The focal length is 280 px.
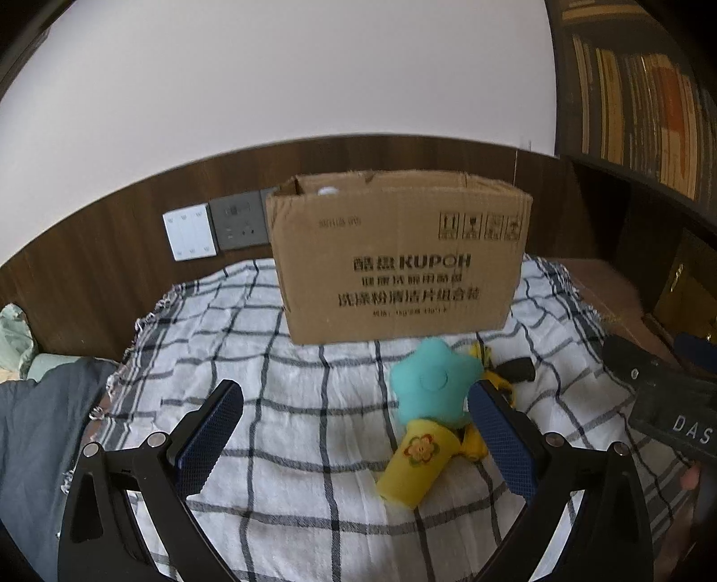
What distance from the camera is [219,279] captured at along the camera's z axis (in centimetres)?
40.8

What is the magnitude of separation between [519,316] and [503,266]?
0.098 metres

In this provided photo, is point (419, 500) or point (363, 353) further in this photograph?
point (363, 353)

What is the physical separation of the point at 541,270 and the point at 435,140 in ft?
0.851

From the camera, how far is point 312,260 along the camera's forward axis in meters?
0.223

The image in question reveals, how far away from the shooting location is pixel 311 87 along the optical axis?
1.043 feet

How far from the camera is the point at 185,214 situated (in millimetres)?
357

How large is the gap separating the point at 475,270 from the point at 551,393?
135mm

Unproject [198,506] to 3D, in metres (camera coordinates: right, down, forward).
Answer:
(-0.114, 0.148, 0.136)

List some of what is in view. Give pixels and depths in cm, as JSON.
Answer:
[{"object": "teal star-shaped toy", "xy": [431, 385], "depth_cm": 19.3}, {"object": "open cardboard box", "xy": [398, 259], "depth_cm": 22.5}, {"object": "white switch plate", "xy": [188, 232], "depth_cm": 37.3}, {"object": "flower sticker", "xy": [418, 461], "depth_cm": 14.9}, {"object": "checked cloth", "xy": [277, 430], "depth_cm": 19.8}]

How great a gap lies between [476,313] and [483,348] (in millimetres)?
36

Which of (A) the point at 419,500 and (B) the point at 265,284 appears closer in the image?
(A) the point at 419,500

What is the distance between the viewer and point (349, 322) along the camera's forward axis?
0.850 feet

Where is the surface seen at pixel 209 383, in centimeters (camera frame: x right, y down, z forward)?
(-14.2, 7.8, 23.4)

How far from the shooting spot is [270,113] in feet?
1.094

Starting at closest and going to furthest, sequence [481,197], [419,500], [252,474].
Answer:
[419,500]
[252,474]
[481,197]

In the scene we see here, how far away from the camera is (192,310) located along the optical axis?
340mm

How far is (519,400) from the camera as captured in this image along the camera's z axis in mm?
201
